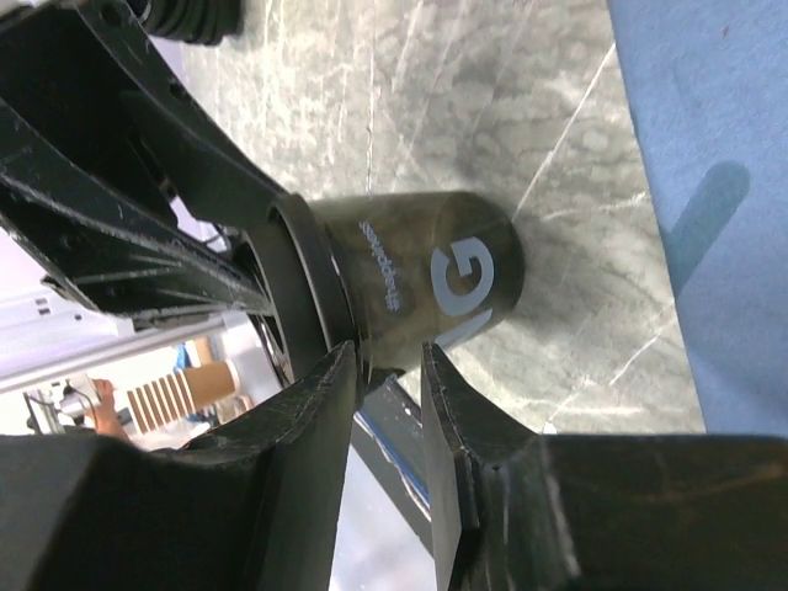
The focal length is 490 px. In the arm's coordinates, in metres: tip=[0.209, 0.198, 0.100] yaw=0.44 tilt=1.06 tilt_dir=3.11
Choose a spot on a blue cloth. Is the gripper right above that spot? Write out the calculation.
Blue cloth: pixel (702, 62)
Where the gripper would land: (582, 286)
Gap right in the image ≈ 0.033 m
Gap up in the image ≈ 0.080 m
Image right, in the arm's axes = (cos(yaw), sin(yaw)) = (cos(0.44), sin(0.44)) = (0.905, 0.426)
Image up, in the arm's axes = (-sin(yaw), cos(yaw)) = (-0.426, 0.905)
Move = gap right · image right + gap up · image up = 0.033 · (0.905, 0.426) + 0.080 · (-0.426, 0.905) = (-0.004, 0.086) m
New position = tip + move = (0.209, 0.198) + (-0.004, 0.086) = (0.205, 0.284) m
Distance to move = √((-0.004)² + 0.086²) = 0.086 m
Lined up (within 0.02 m)? 0.086 ≥ 0.02, so no
